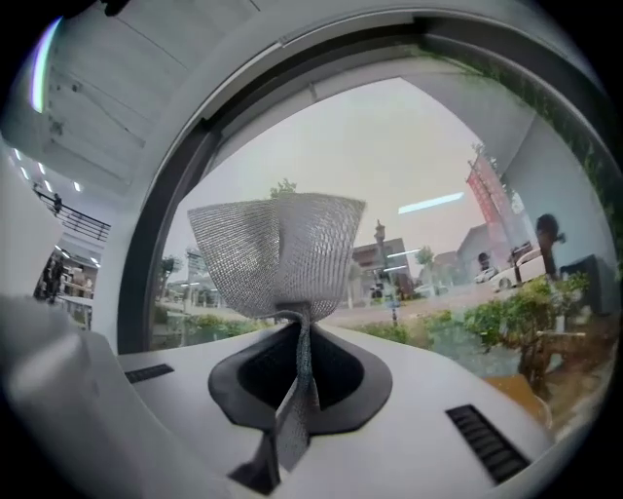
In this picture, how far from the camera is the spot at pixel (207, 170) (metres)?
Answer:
0.821 m
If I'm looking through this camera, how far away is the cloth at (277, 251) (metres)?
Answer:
0.095 m
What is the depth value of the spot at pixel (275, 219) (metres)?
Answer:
0.095 m
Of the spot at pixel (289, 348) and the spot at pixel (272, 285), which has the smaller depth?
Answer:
The spot at pixel (289, 348)
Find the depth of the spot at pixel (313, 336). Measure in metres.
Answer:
0.076 m
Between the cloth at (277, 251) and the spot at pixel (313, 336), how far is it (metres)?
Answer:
0.057 m
